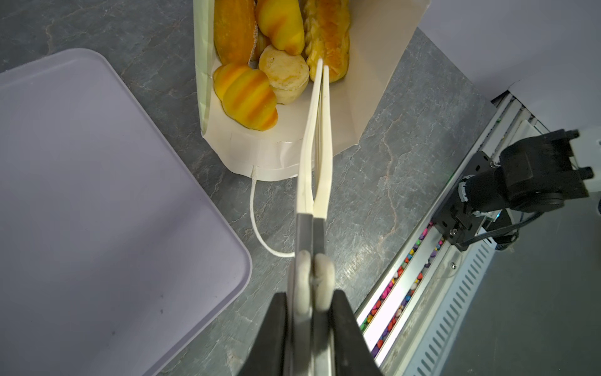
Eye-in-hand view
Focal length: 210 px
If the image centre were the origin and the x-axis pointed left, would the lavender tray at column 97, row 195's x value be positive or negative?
positive
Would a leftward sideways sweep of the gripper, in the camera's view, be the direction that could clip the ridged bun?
yes
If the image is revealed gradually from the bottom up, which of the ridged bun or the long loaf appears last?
the long loaf
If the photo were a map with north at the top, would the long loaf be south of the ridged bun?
no
